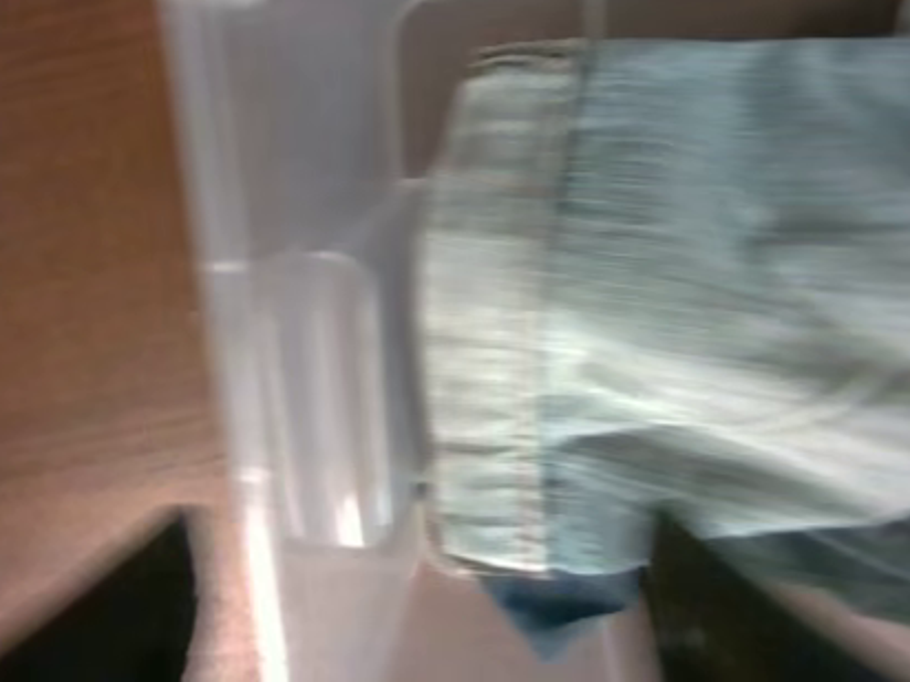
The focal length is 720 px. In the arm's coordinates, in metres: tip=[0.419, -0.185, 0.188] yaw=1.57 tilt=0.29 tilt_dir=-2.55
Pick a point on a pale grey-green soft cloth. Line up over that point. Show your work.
Pale grey-green soft cloth: pixel (776, 272)
Where the gripper would land: (490, 322)
Gap right in the picture ≈ 0.070 m
Gap up in the picture ≈ 0.020 m
Picture right, in the arm's axes = (cos(yaw), sin(yaw)) = (cos(1.57), sin(1.57)) = (0.001, 1.000)
Picture up, in the arm's axes = (-sin(yaw), cos(yaw)) = (-1.000, 0.001)
Move = gap right × picture right + gap up × picture up = 0.070 × (0.001, 1.000) + 0.020 × (-1.000, 0.001) = (-0.020, 0.070) m
New position = tip + move = (0.419, -0.185) + (-0.020, 0.070) = (0.399, -0.115) m
Length of the move = √((-0.020)² + 0.070²) = 0.073 m
Lined up already (within 0.02 m)? 0.073 ≥ 0.02, so no
